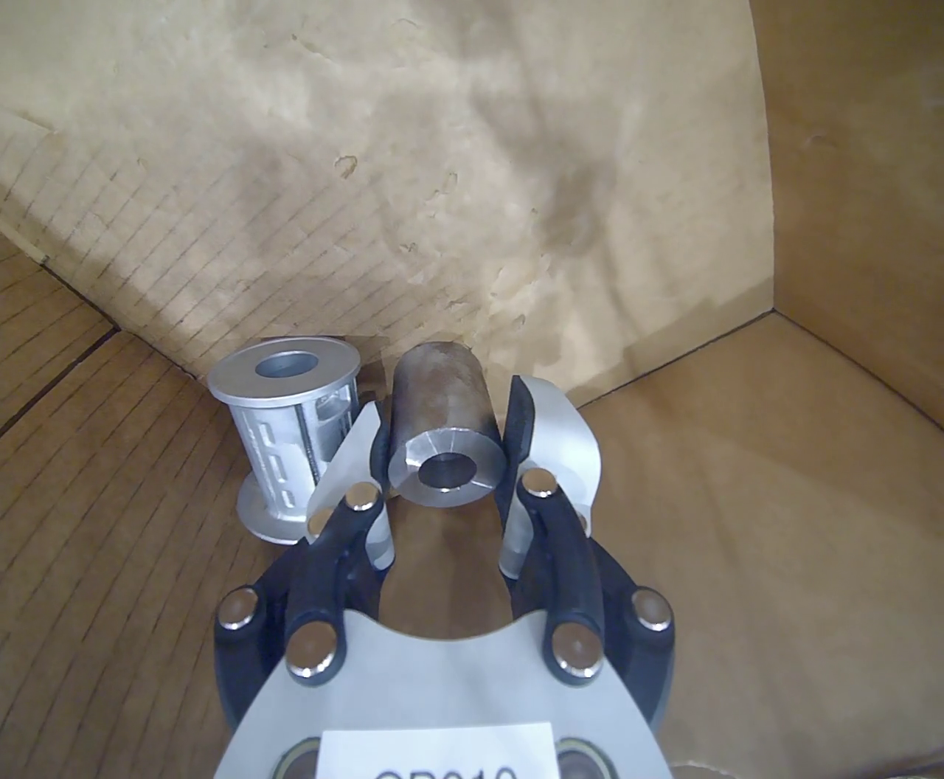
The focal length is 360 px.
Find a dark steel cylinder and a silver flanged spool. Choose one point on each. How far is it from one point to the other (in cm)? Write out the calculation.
Dark steel cylinder: at (441, 420), depth ≈ 10.5 cm
Silver flanged spool: at (285, 414), depth ≈ 10.3 cm
Difference across the image ≈ 4.5 cm
Depth difference = 10.5 - 10.3 = 0.2 cm
Total distance = sqrt(difference across the image^2 + depth difference^2) = sqrt(4.5^2 + 0.2^2) = 4.5 cm
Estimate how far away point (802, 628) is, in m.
0.085
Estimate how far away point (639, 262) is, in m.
0.129
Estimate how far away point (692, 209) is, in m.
0.118
